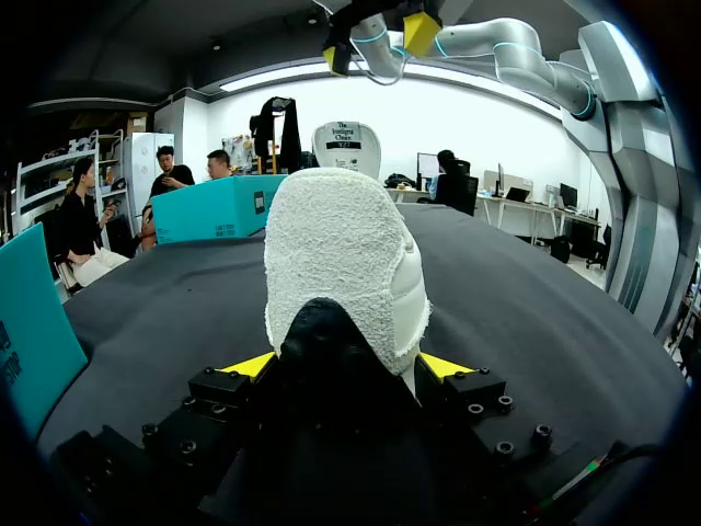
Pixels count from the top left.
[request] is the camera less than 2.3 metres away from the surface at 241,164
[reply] nope
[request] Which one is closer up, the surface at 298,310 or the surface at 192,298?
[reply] I'd say the surface at 298,310.
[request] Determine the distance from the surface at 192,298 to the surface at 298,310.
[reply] Best guess: 0.22 metres.
